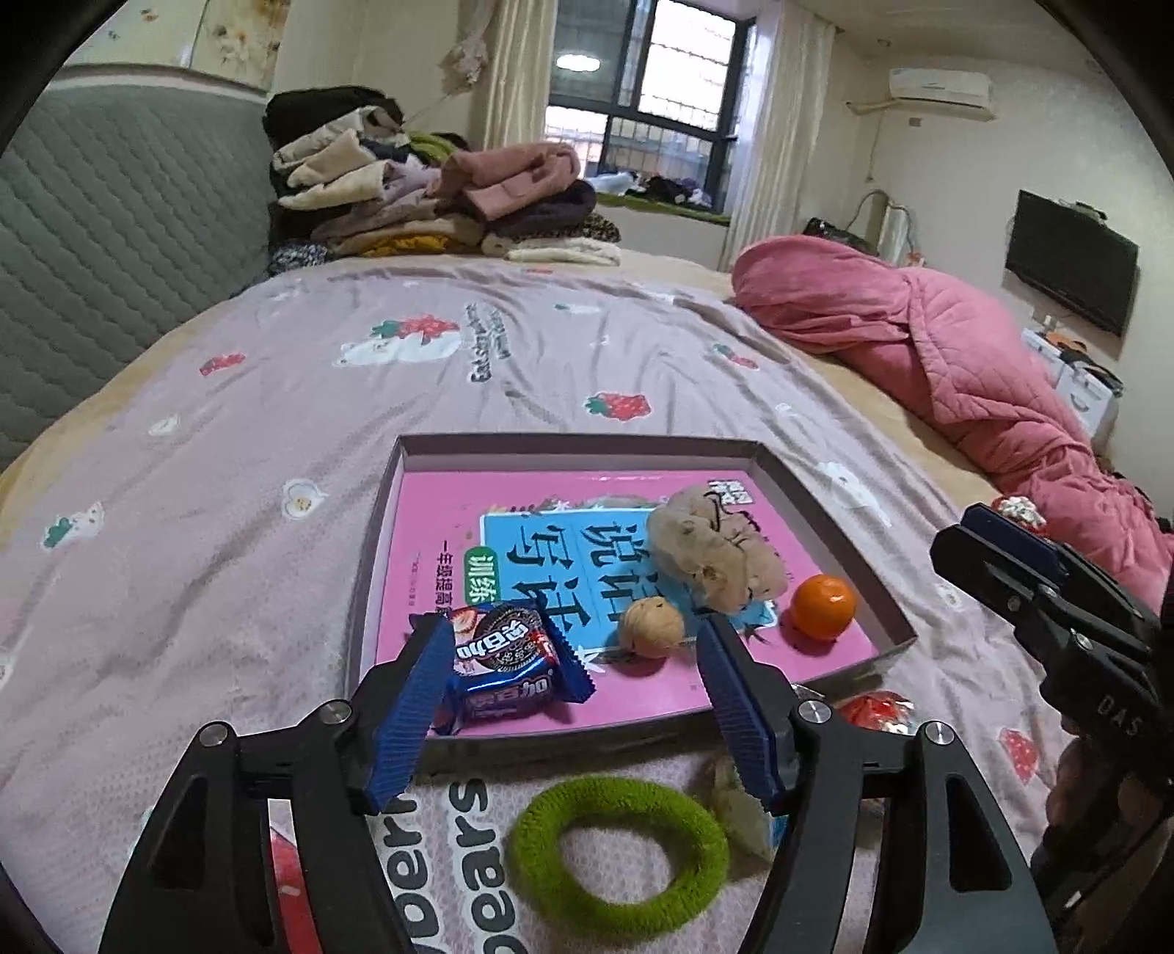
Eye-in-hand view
For the orange versus the pink book, closer to the camera is the orange.
For the walnut versus the bed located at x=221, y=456, closer to the camera is the walnut.
For the shallow tray versus the blue cookie pack, closer to the camera is the blue cookie pack.
For the beige scrunchie versus the pale wrapper, closer to the camera is the pale wrapper.
